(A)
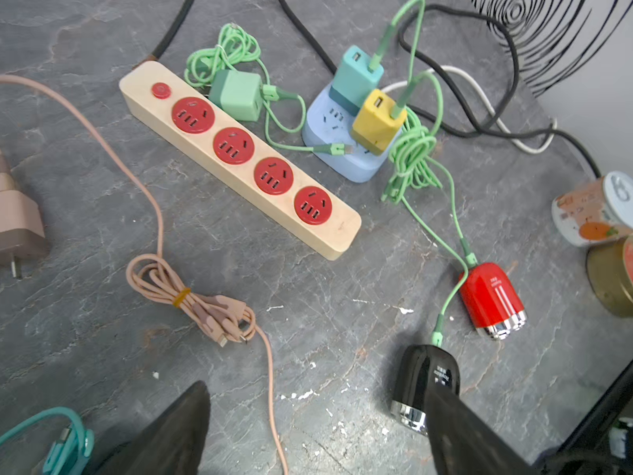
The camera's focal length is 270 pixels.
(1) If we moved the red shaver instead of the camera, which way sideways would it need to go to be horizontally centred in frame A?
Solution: left
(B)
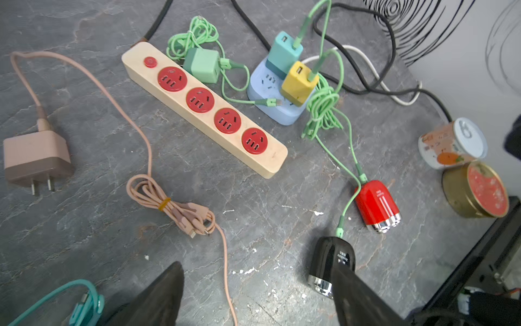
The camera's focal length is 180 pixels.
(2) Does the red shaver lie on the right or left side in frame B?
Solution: right
